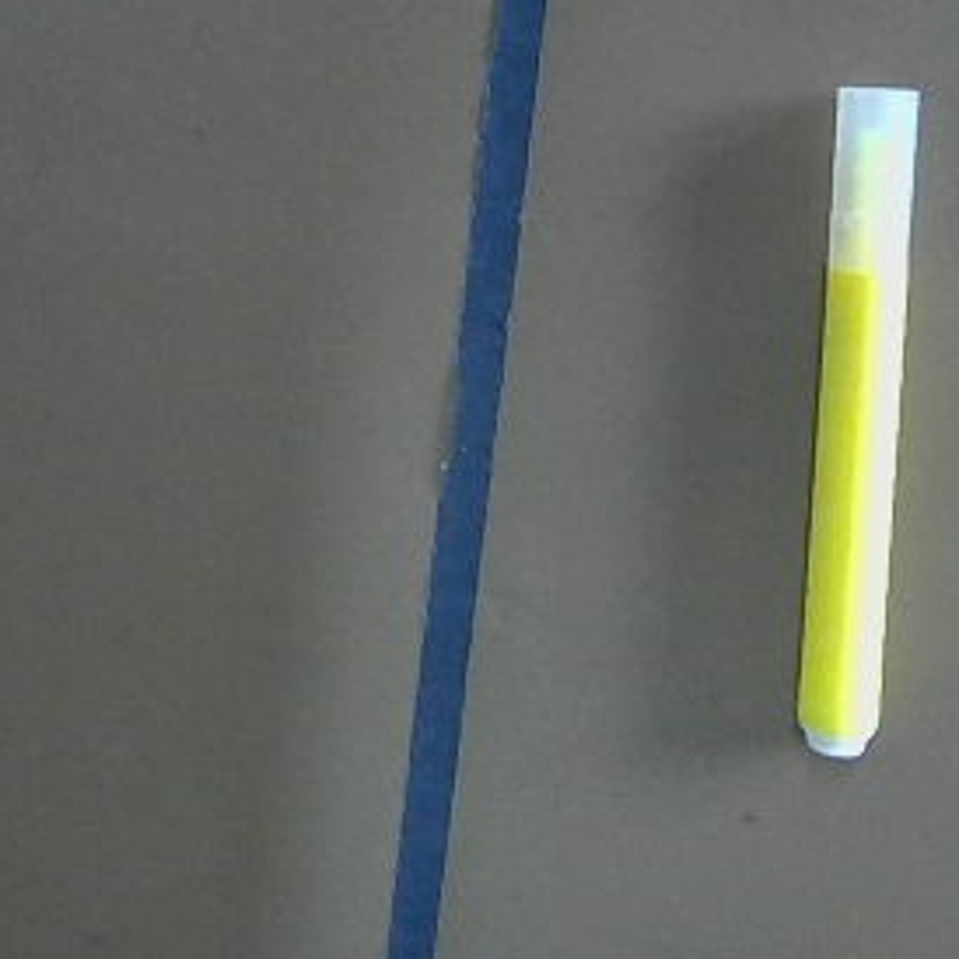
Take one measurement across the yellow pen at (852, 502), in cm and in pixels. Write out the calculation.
Physical span ≈ 13.2 cm
Edges: (835, 757), (880, 90)
Span in pixels = √((880 − 835)² + (757 − 90)²) = 669 px
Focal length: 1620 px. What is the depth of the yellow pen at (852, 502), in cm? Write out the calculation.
Depth = focal length × physical span ÷ span in pixels = 1620 × 13.2 ÷ 669 = 32.0 cm
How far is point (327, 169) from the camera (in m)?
0.322
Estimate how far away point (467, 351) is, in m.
0.325
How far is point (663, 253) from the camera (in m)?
0.322
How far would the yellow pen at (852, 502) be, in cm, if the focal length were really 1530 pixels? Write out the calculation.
Depth = focal length × physical span ÷ span in pixels = 1530 × 13.2 ÷ 669 = 30.2 cm
